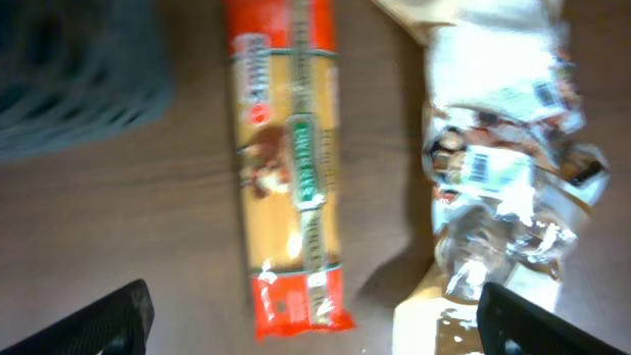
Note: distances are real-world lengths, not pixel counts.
The direct distance between point (144, 338) and point (528, 26) works out to 34.0 centimeters.
The distance from the camera to point (528, 26) is 27.7 centimeters.
The vector from point (347, 52) to point (186, 94) has a length of 15.4 centimeters.
The camera sees point (617, 345) at a depth of 30.7 centimeters.
From the lens, point (144, 338) is about 9.3 centimeters away.
Measured from the camera, point (347, 52) is 30.3 centimeters away.
